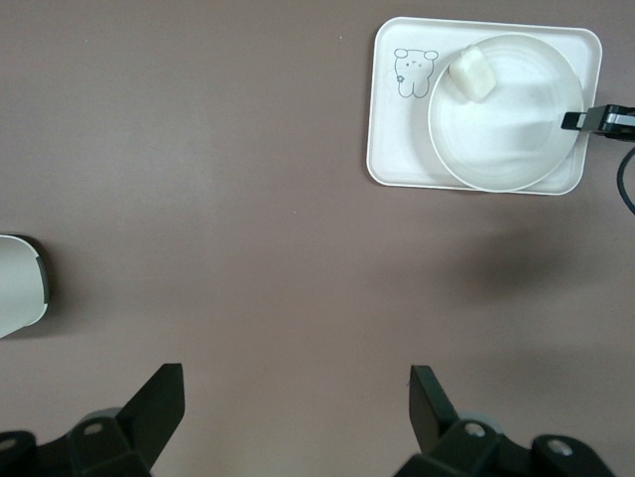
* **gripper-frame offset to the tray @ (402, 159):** 4.9 in right, 5.7 in up, 15.4 in forward
